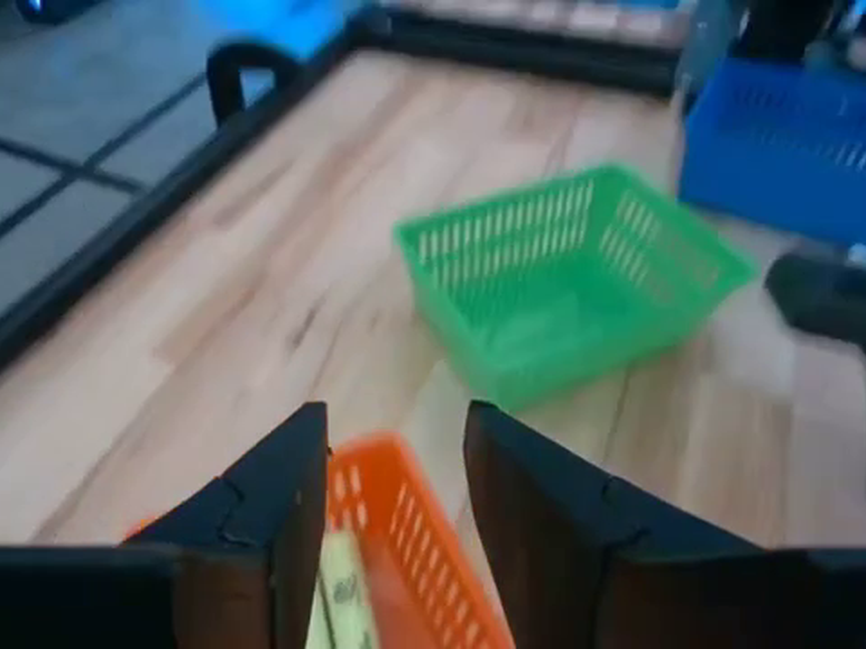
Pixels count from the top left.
How far do I need to slide sideways to line up with the blue bin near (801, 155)? Measure in millimeters.
right: 258 millimeters

How far does the hand have to reach forward to get level with the blue bin? Measure in millimeters.
roughly 261 millimeters

In the wrist-mounted camera's picture, how far above or below the tool's aim does the blue bin appear? Measure in millimeters.
up: 36 millimeters

